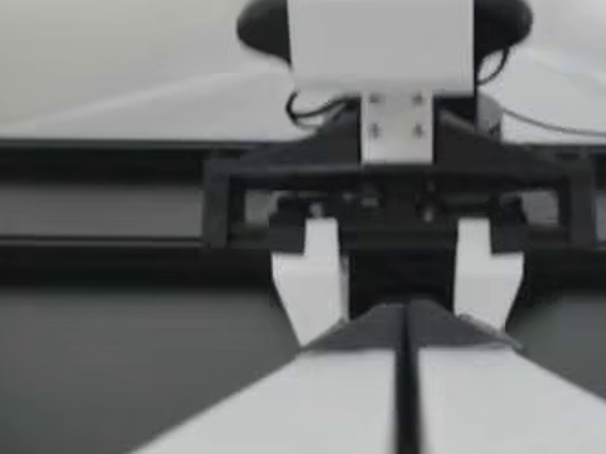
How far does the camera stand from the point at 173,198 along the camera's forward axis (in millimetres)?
867

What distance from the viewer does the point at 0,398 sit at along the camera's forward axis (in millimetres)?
670

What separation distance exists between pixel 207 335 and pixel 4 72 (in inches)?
13.75

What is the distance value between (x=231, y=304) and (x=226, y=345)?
1.79 inches

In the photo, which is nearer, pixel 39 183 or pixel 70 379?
pixel 70 379

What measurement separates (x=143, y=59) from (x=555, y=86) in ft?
1.067

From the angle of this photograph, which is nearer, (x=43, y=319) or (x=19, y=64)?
(x=43, y=319)

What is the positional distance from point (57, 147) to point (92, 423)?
0.328 m

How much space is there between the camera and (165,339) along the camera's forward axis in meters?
0.712

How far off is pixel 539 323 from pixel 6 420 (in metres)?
0.312

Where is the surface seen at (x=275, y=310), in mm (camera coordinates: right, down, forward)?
(-17, 52, 732)

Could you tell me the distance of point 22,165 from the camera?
923 millimetres

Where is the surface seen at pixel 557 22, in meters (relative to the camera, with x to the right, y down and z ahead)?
(0.196, -0.159, 0.896)

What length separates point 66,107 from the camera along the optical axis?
96.1cm

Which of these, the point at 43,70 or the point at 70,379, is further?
the point at 43,70

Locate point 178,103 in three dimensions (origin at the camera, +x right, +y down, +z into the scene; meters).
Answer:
(-0.099, -0.099, 0.953)

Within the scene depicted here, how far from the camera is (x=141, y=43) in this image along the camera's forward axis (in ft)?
3.049

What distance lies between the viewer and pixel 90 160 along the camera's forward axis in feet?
3.006

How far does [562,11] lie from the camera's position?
891 mm

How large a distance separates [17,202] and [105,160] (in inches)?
2.98

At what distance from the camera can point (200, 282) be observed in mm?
765
